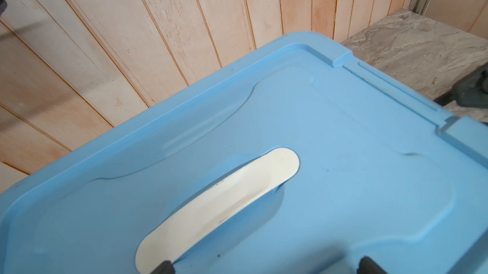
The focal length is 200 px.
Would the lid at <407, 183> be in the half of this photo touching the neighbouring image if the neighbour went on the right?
yes
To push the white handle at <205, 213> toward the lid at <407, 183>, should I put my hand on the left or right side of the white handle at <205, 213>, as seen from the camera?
left
